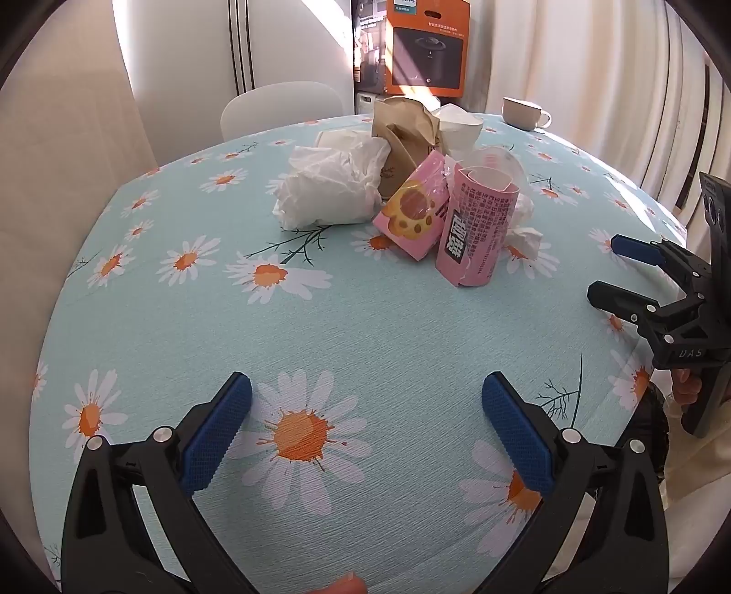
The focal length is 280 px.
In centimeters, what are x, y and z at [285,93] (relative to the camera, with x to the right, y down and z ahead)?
(-25.3, -65.2, 69.9)

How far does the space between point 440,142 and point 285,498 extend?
0.793ft

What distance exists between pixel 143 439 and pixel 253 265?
126 millimetres

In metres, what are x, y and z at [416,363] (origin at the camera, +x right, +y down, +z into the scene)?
(0.024, 0.030, 0.125)

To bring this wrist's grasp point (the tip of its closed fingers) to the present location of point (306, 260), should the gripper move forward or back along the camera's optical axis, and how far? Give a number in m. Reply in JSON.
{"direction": "forward", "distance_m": 0.043}

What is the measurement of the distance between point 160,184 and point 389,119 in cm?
34.7

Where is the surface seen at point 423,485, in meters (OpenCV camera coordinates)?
(0.022, 0.071, 0.088)

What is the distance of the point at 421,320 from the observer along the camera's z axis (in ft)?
0.464

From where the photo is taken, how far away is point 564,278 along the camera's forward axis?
6.43 inches

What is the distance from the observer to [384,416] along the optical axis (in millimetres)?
108

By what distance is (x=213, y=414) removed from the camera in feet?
0.259

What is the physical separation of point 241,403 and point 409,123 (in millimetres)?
181

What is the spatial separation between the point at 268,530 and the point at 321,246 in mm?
164

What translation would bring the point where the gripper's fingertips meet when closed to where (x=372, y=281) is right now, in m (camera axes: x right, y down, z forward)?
(0.005, -0.044, 0.030)

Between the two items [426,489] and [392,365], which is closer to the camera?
[426,489]

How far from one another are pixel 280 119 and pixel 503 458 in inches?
36.53

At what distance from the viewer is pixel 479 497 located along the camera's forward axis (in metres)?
0.082

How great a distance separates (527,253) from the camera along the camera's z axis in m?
0.162

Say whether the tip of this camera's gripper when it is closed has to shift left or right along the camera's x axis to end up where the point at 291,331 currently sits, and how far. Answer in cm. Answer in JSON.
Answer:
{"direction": "left", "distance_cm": 3.6}

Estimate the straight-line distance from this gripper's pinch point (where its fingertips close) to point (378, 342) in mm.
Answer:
15

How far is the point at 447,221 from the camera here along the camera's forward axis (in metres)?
0.145

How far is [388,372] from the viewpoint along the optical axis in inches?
4.81

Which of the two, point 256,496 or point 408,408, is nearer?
point 256,496

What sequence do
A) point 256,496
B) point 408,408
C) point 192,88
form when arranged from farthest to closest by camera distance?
1. point 192,88
2. point 408,408
3. point 256,496

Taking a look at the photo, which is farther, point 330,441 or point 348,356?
point 348,356

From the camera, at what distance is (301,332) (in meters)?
0.137

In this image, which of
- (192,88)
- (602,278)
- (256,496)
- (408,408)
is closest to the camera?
(256,496)
